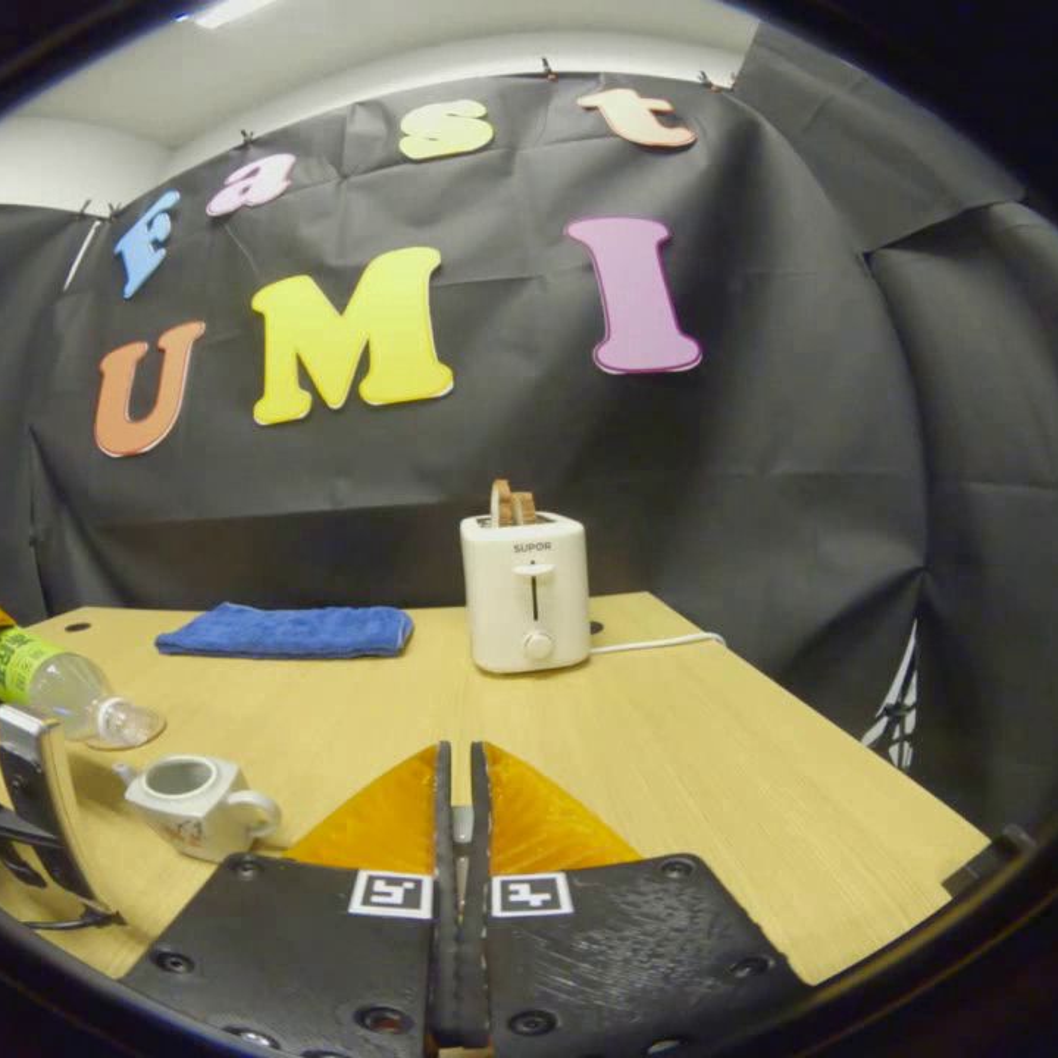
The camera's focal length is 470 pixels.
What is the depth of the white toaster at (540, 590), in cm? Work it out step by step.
Real size: about 12.1 cm
Endpoints: (466, 596), (586, 587)
Size in the image = sqrt((586 - 466)^2 + (596 - 587)^2) = 120 px
Distance = focal length * real size / size in the image = 470 * 12.1 / 120 = 47.4 cm
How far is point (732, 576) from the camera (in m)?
0.629
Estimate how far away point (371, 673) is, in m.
0.493
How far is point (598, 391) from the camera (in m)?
0.618
